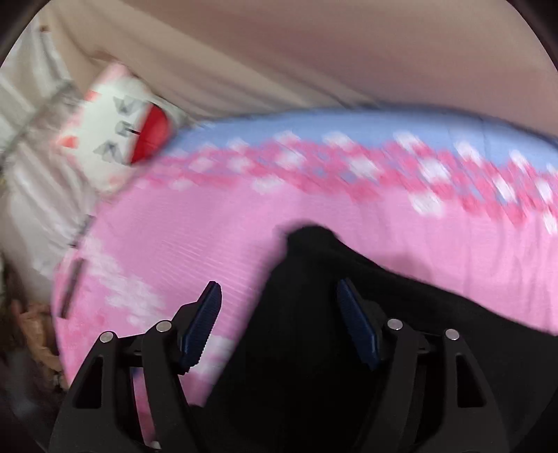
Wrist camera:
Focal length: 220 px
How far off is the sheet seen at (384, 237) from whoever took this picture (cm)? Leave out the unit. 16.6
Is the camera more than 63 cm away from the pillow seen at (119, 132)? no
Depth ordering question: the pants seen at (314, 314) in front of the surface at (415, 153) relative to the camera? yes
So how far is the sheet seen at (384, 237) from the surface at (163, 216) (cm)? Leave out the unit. 30.2
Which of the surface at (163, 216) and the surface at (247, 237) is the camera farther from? surface at (163, 216)
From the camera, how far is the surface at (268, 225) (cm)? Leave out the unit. 21.6
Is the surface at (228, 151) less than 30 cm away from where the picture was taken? no
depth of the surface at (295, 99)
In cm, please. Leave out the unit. 32.6
